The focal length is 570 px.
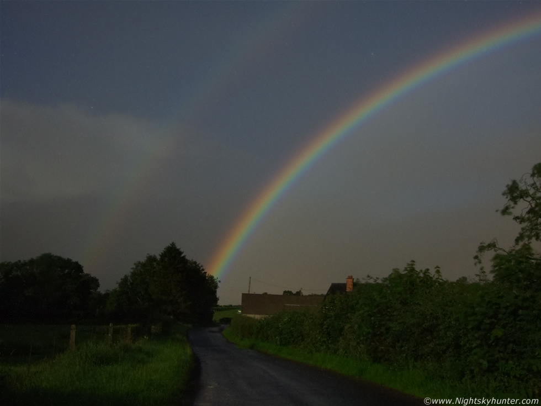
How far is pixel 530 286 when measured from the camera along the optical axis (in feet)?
37.9

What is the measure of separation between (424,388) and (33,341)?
20.7m

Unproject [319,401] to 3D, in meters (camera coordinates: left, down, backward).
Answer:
(-1.04, 4.21, -12.02)

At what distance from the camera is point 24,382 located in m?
11.0

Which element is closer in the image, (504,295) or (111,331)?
(504,295)

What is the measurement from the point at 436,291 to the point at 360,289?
5.75 meters

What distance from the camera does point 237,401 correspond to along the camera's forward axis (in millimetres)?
11906

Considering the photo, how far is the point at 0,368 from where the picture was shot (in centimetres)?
1031

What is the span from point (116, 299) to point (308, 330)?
81.6 ft

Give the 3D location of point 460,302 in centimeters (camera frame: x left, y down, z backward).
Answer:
(-435, 228, -1295)

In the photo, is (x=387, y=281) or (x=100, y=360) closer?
(x=100, y=360)

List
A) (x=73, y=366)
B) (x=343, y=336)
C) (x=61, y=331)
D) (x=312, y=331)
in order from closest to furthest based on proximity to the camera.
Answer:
(x=73, y=366) < (x=343, y=336) < (x=312, y=331) < (x=61, y=331)

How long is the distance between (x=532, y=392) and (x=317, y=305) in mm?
19286

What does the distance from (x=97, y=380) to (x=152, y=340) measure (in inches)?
702

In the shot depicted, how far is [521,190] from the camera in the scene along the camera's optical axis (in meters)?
20.6

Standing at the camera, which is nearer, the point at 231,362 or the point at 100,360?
the point at 100,360

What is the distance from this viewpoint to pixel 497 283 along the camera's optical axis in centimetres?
1212

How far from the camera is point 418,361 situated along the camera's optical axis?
1562 centimetres

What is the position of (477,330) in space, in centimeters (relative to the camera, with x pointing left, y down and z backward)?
(-443, 272, -1215)

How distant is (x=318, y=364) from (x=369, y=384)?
24.5ft

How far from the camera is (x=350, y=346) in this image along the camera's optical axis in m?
21.6

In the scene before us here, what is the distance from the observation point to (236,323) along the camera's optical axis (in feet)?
176

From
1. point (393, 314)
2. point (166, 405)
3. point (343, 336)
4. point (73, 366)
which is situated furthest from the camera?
point (343, 336)
